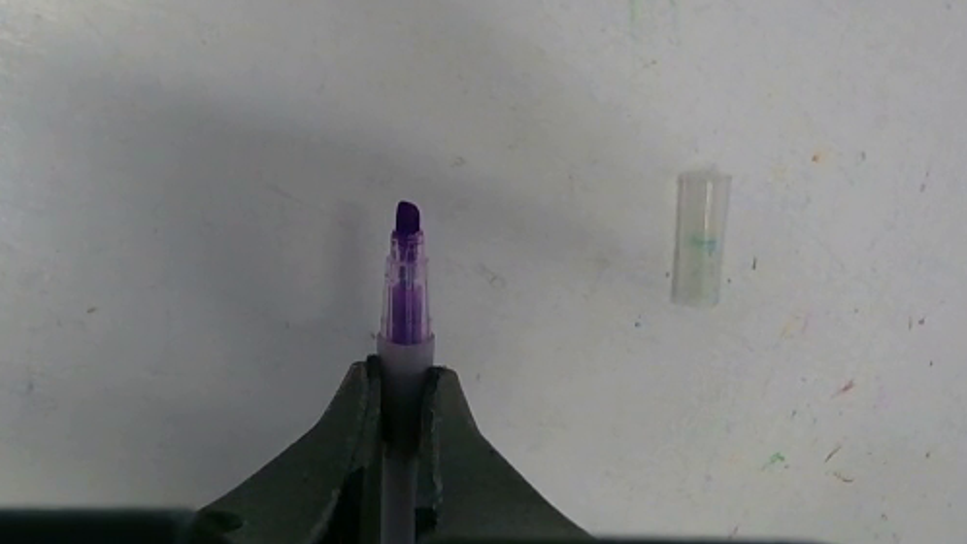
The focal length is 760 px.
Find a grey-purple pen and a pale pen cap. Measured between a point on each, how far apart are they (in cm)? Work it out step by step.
Grey-purple pen: pixel (404, 304), depth ≈ 14.0 cm
Pale pen cap: pixel (703, 236), depth ≈ 22.8 cm
Offset across the image ≈ 8.8 cm
Depth offset = 22.8 - 14.0 = 8.8 cm
Distance = √(offset across the image² + depth offset²) = √(8.8² + 8.8²) = 12.4 cm
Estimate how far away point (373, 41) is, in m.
0.170
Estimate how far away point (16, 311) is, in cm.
15.5
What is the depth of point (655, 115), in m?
0.208
